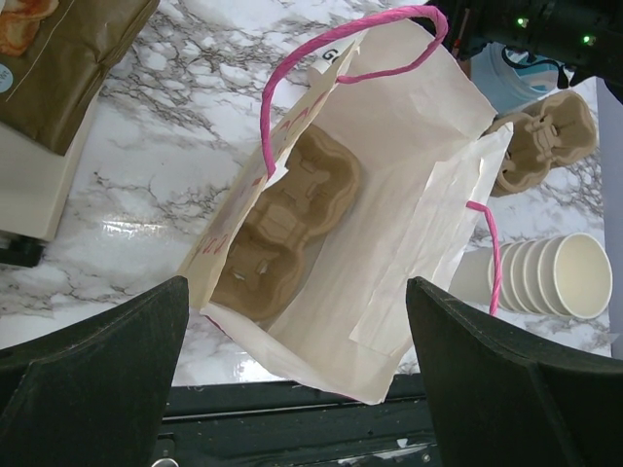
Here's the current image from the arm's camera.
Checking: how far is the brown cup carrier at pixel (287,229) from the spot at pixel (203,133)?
0.158 m
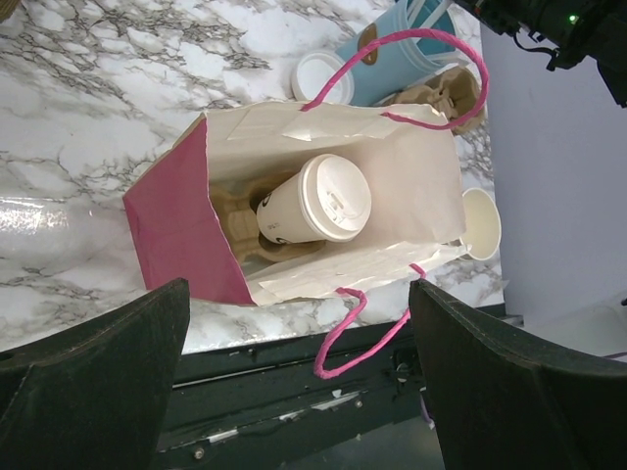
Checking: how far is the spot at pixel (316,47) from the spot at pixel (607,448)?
0.632 m
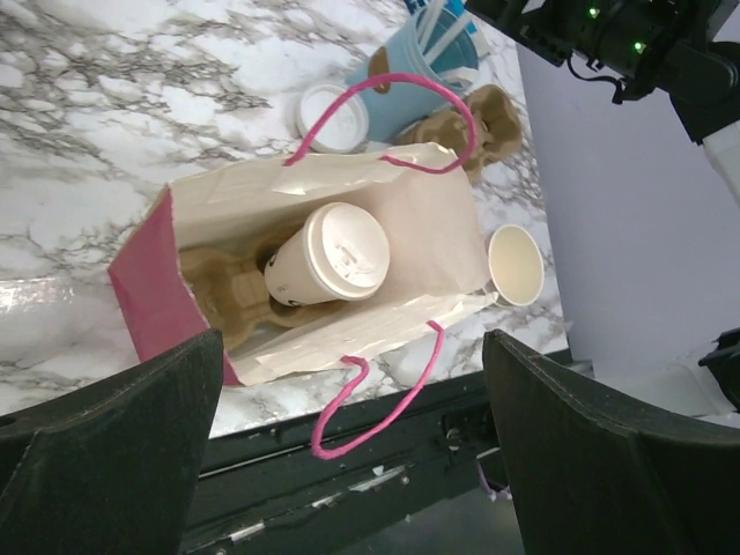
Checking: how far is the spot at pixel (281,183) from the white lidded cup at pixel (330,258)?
0.097 m
